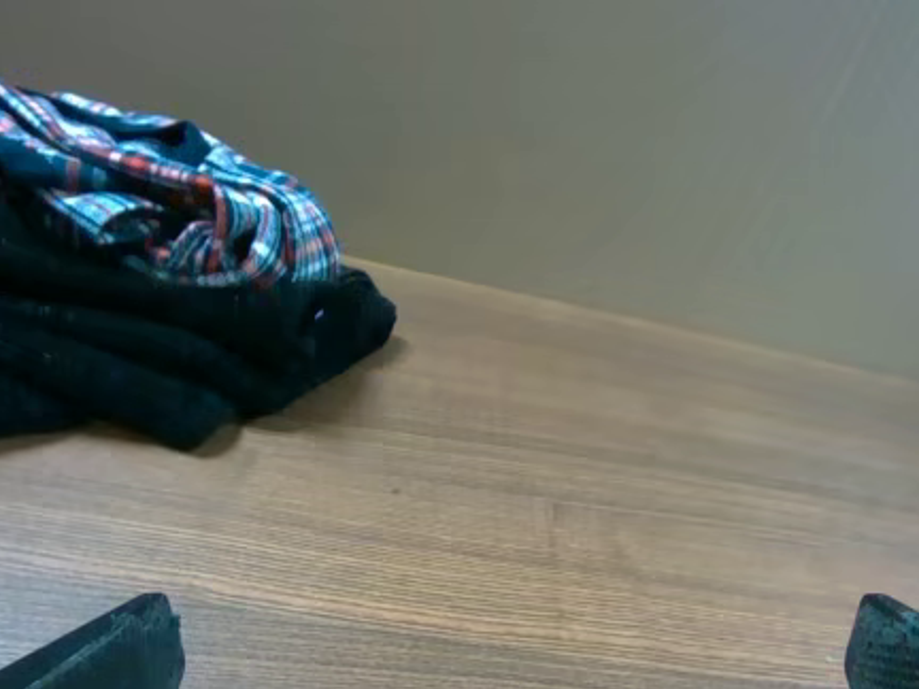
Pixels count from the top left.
How far across, left or right, is the black garment at (11,339) from the jaws?
[a] left by 9.3 inches
[b] right by 9.3 inches
[a]

How distant is the plaid at (143,190) from the gripper fingertips?
[a] 6.4 inches
[b] 13.9 inches
[b]

How far back from the lens is the black garment at (11,339)?
[a] 12.5 inches
[b] 26.2 inches
[a]

